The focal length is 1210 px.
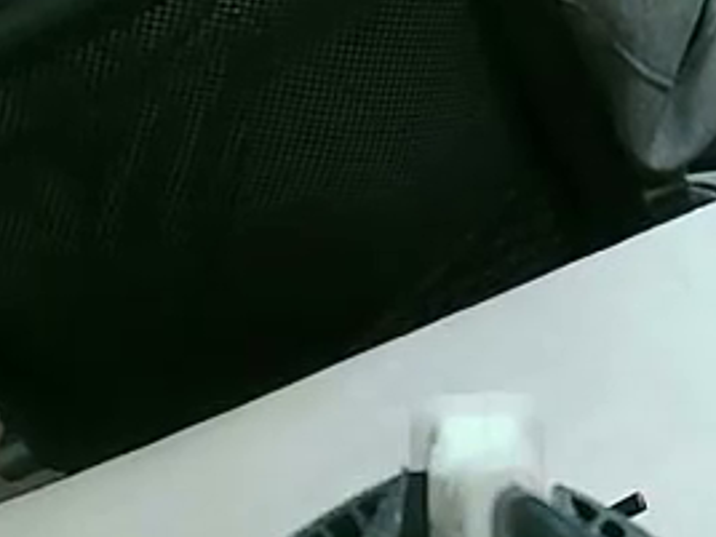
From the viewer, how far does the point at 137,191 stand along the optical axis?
22.61 inches

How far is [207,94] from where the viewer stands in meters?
0.55

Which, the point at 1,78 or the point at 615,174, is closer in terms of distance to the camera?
the point at 1,78

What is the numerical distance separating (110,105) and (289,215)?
100mm

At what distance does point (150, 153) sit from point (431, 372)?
0.18 m

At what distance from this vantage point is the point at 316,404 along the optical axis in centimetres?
49.6

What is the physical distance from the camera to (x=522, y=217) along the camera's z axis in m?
0.64

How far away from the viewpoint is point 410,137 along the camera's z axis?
0.58 meters

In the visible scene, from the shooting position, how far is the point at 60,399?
676mm

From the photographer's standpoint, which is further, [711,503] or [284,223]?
[284,223]

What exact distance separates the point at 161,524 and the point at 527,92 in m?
0.27

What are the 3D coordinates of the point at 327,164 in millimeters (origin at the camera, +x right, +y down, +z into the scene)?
(-14, -49, 581)

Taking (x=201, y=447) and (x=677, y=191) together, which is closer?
(x=201, y=447)

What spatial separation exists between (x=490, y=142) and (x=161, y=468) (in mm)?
225

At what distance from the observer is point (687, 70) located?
1.993 ft

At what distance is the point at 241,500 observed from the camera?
0.47m

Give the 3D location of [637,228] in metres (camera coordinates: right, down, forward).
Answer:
(0.152, -0.022, 0.653)

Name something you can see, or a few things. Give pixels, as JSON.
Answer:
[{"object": "black mesh chair", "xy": [188, 177]}, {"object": "small white plug", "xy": [474, 471]}]
